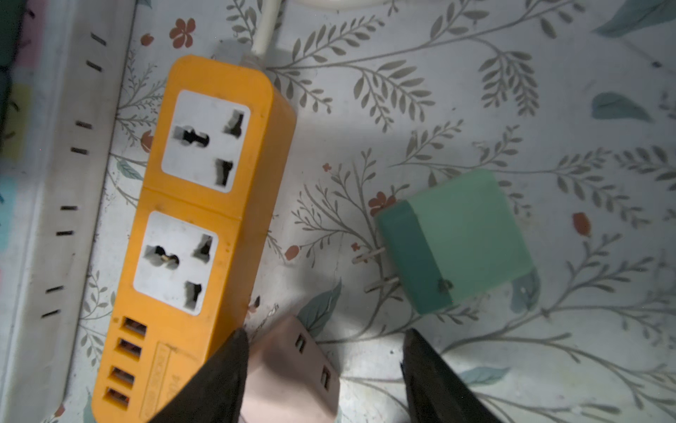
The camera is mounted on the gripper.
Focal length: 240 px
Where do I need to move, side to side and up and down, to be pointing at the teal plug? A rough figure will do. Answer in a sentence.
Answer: To line the gripper up with the teal plug, it should move 5 cm to the right and 4 cm up.
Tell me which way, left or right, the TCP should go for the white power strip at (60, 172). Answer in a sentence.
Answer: Relative to my fingers, the white power strip at (60, 172) is on my left.
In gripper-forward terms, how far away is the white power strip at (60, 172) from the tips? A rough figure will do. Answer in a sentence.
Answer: Only counting the approach direction, the white power strip at (60, 172) is forward of the fingertip plane by 5 cm.
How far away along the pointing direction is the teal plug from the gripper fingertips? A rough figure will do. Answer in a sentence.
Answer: Counting only the direction the gripper points, the teal plug is ahead of the jaw tips by 1 cm.
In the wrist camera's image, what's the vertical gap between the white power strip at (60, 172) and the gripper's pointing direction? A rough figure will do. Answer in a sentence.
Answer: The gripper's vertical error to the white power strip at (60, 172), expressed in its own frame, is 5 cm up.
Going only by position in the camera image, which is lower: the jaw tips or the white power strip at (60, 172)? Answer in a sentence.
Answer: In the camera image, the jaw tips appear lower than the white power strip at (60, 172).
